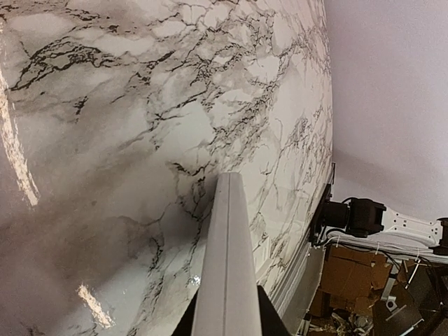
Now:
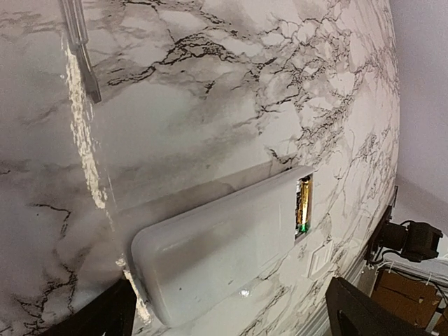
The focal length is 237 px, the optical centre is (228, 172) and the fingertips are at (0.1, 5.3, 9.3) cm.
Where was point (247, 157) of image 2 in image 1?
[144, 180]
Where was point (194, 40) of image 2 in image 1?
[57, 48]
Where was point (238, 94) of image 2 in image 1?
[121, 105]
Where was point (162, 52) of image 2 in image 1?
[14, 73]
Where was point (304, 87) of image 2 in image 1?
[214, 80]
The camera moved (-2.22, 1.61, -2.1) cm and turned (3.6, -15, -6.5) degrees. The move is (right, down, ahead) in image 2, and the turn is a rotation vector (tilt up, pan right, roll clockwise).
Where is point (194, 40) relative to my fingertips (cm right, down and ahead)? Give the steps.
In image 1: (57, 48)
Lens distortion: too large to triangulate
Estimated depth ≈ 9.8 cm
Right of the camera ≈ -1.6 cm
Down from the camera ≈ -6.2 cm
Offset = (right, down, depth) - fingertips = (-1.6, -6.2, 9.8) - (0.1, 5.3, 9.3) = (-1.7, -11.5, 0.5) cm
Between the fingers? no
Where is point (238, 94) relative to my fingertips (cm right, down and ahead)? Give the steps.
In image 1: (121, 105)
Lens distortion: too large to triangulate
Estimated depth ≈ 12.2 cm
Right of the camera ≈ 0.5 cm
Down from the camera ≈ -4.2 cm
Offset = (right, down, depth) - fingertips = (0.5, -4.2, 12.2) - (0.1, 5.3, 9.3) = (0.4, -9.5, 2.9) cm
Between the fingers? no
